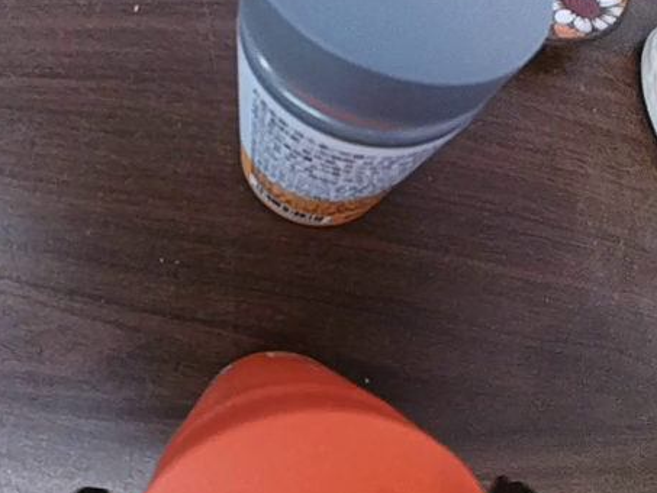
1. Which of these is closer to the viewer: the spot at [635, 332] or the spot at [125, 129]? Answer in a sentence.
Depth-wise, of the spot at [635, 332] and the spot at [125, 129], the nearer is the spot at [125, 129].
2. Say whether the spot at [605, 338] is located less than 38 centimetres from the camera that shot this. True or false?
true
3. Find the distance between the spot at [306, 329] and the camera. Answer in a sentence.
The spot at [306, 329] has a depth from the camera of 16.2 centimetres.
